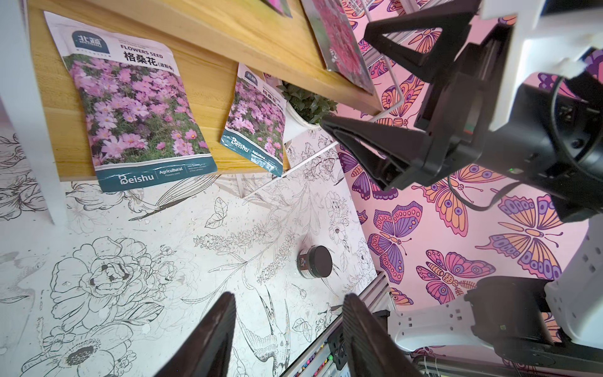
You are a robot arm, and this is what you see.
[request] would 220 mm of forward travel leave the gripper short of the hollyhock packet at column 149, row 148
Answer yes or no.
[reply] No.
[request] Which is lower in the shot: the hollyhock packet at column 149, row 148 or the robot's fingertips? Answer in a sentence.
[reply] The robot's fingertips are lower in the shot.
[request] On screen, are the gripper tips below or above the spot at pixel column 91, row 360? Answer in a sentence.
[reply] The gripper tips appear above the spot at pixel column 91, row 360 in the image.
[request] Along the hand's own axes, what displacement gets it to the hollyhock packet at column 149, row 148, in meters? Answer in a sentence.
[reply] The hand-frame displacement from the fingertips to the hollyhock packet at column 149, row 148 is 0.144 m left, 0.022 m up and 0.145 m forward.
